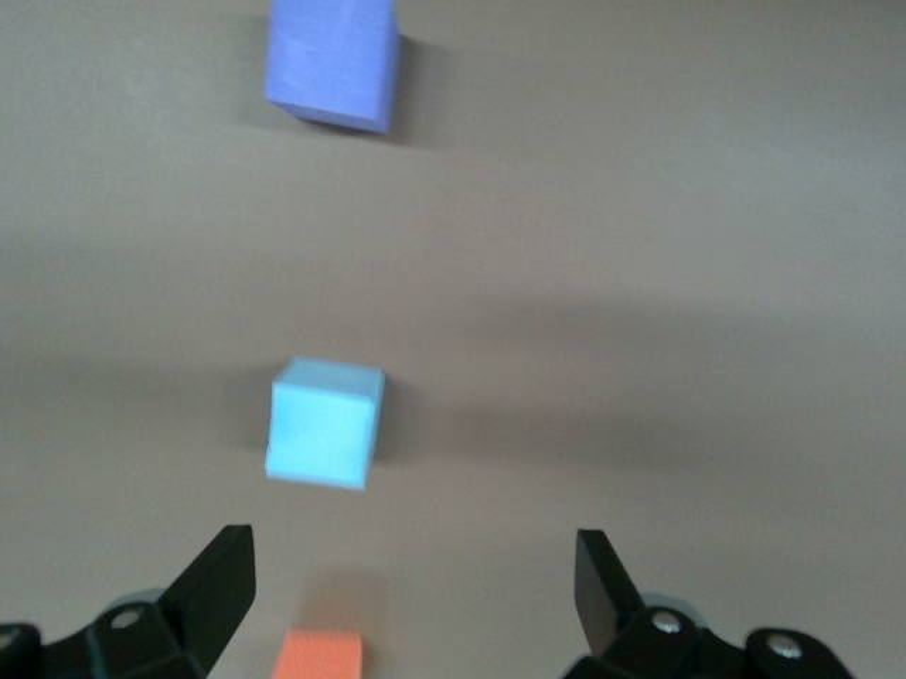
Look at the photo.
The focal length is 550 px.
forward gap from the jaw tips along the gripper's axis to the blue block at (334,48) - 13.9 centimeters.
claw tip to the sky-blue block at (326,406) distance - 18.3 centimeters.
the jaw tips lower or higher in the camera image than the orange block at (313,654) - Higher.
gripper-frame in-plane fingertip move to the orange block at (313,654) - Left 10.0 centimeters, down 21.6 centimeters.
